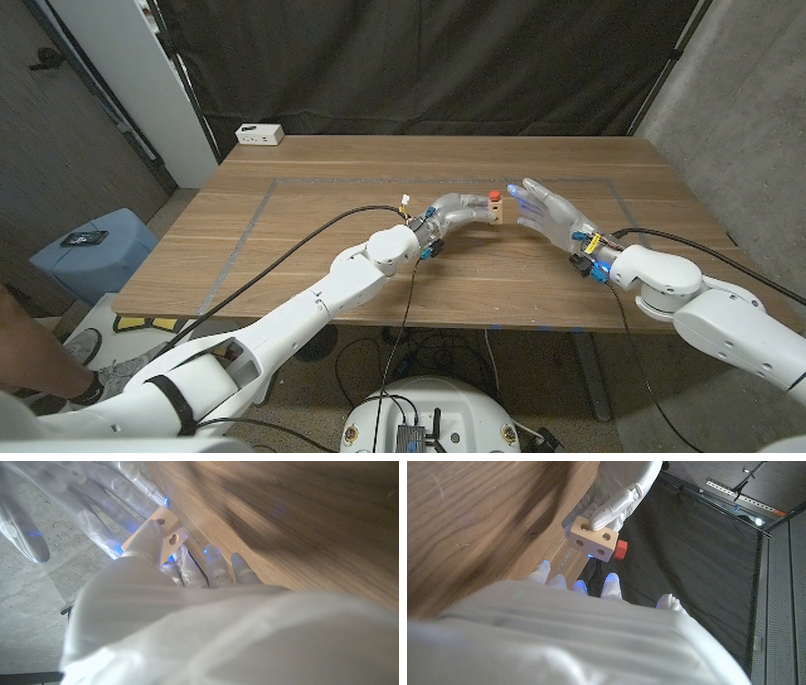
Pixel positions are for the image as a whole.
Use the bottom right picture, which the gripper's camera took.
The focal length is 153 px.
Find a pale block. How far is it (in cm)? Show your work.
Pixel: (592, 538)
Endpoints: (569, 529), (615, 548)
Size in the image = √((615 − 569)² + (548 − 529)²) = 50 px
True size ≈ 6.6 cm
Depth = focal length × true size / size in the image = 153 × 6.6 / 50 = 20.2 cm
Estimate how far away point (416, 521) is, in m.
0.126
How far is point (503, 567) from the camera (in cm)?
23.9
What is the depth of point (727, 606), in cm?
72.9
